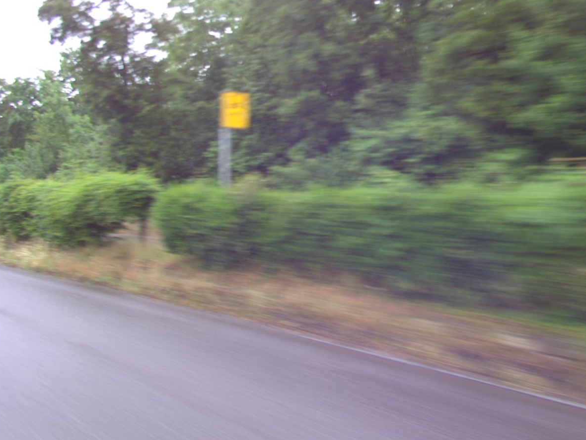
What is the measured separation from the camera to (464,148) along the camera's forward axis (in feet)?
38.4

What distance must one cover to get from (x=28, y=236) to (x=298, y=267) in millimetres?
11715

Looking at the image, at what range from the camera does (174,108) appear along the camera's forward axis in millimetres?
24553

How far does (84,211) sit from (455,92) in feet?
29.5

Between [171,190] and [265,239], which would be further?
[171,190]

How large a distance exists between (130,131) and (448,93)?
49.5 ft

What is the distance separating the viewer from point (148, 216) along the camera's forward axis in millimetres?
10639

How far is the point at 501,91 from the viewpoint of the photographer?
34.7 feet

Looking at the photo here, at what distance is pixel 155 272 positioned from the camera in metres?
9.37

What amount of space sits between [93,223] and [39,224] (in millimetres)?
3571

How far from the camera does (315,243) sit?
6807 mm

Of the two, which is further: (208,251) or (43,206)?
(43,206)

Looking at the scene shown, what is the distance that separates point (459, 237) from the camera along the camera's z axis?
5.09 m

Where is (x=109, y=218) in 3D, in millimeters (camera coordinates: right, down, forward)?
(-3794, -37, 10590)

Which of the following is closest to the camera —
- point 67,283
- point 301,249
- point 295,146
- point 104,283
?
point 301,249

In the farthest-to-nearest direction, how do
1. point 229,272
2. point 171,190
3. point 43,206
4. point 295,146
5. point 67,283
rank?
point 295,146, point 43,206, point 67,283, point 171,190, point 229,272

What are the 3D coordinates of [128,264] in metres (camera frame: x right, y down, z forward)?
(-3.43, 0.91, 10.70)

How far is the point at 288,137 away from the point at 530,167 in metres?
9.98

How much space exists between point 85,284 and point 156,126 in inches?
487

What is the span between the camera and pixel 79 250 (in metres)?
12.8

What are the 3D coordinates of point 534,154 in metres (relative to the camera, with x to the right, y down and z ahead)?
(5.32, -1.39, 10.41)

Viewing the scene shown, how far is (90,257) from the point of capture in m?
12.0

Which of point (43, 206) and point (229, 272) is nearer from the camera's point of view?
point (229, 272)
